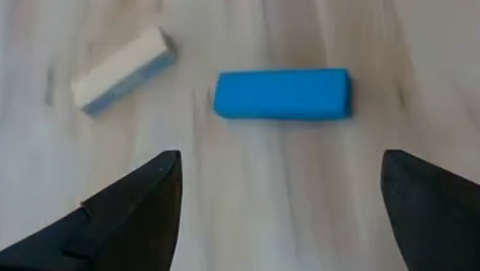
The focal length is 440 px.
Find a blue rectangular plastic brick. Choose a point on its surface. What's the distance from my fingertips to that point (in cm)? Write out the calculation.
Where the fingertips would meet: pixel (281, 172), depth ≈ 11.0 cm
Blue rectangular plastic brick: pixel (261, 94), depth ≈ 24.3 cm
Forward = object depth − fingertip depth = 24.3 − 11.0 = 13.3 cm
Right of the fingertips ≈ 0.2 cm
Down from the fingertips ≈ -2.0 cm
Total distance = √(forward² + right² + down²) = √(13.3² + 0.2² + (-2.0)²) = 13.5 cm
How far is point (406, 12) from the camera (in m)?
0.246
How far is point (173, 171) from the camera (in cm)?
9.4
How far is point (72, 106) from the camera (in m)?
0.319
